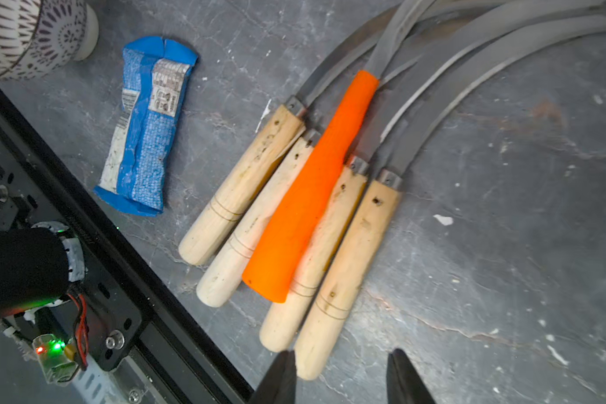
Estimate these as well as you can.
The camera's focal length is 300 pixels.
- If you walked around to the far side and faced the camera, would the outermost wooden-handled sickle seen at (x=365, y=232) be on your right or left relative to the outermost wooden handle seen at (x=254, y=167)?
- Left
- To start with the rightmost of the two items in the image, which should the arm pick up, the outermost wooden-handled sickle or the orange handle seen at (x=269, y=272)?
- The outermost wooden-handled sickle
